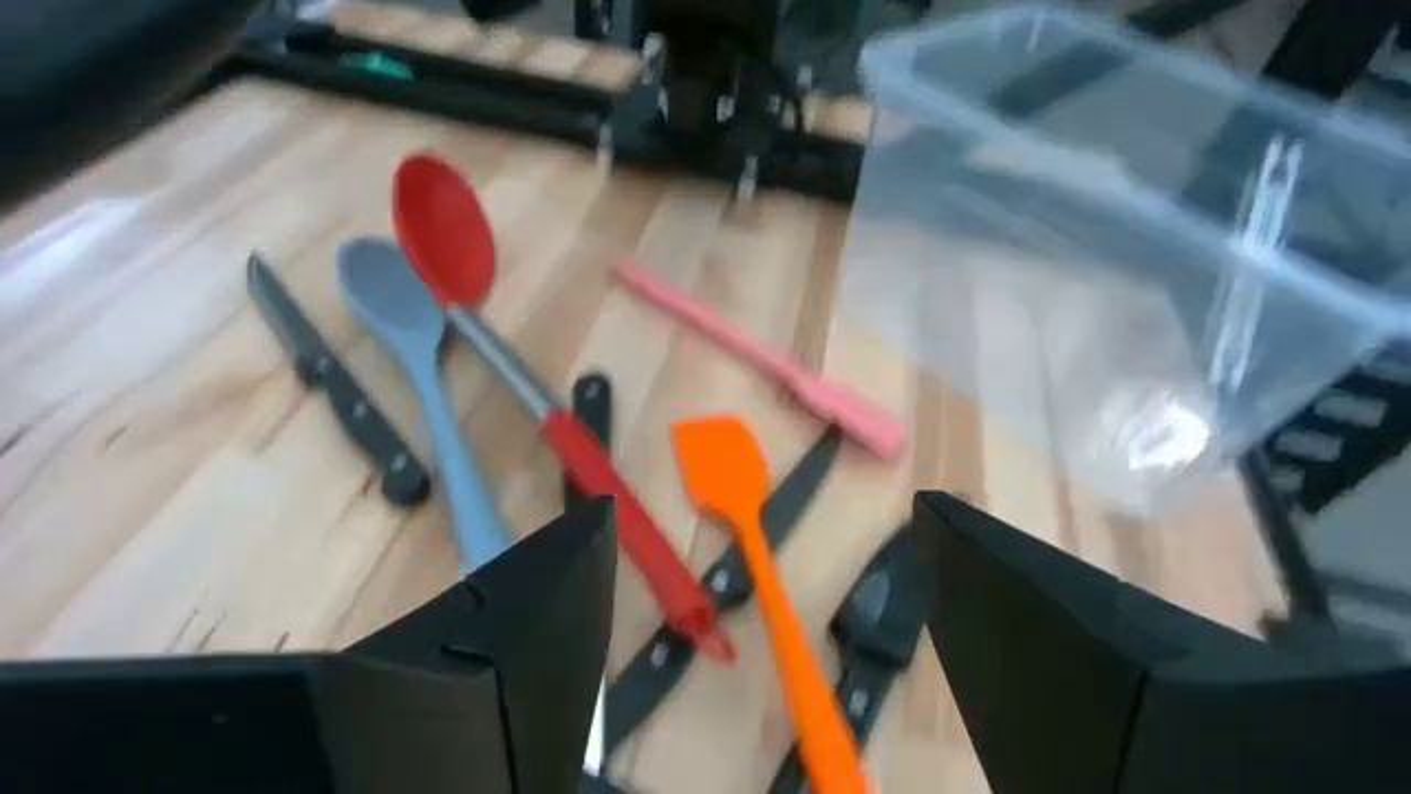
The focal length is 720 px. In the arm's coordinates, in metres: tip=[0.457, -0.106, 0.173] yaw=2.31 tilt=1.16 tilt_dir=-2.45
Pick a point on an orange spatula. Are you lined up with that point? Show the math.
Orange spatula: at (759, 561)
Where the gripper would land if it went straight down: below the picture
Gap right in the picture ~ 0.029 m
Gap up in the picture ~ 0.105 m
Picture right, in the arm's axes = (cos(yaw), sin(yaw)) = (cos(2.31), sin(2.31)) = (-0.674, 0.739)
Picture up, in the arm's axes = (-sin(yaw), cos(yaw)) = (-0.739, -0.674)
Move = gap right * picture right + gap up * picture up = 0.029 * (-0.674, 0.739) + 0.105 * (-0.739, -0.674) = (-0.097, -0.049) m
Target = tip + move = (0.457, -0.106) + (-0.097, -0.049) = (0.360, -0.155) m
Distance to move = sqrt((-0.097)**2 + (-0.049)**2) = 0.109 m
Lined up (within 0.02 m)? 0.109 >= 0.02, so no
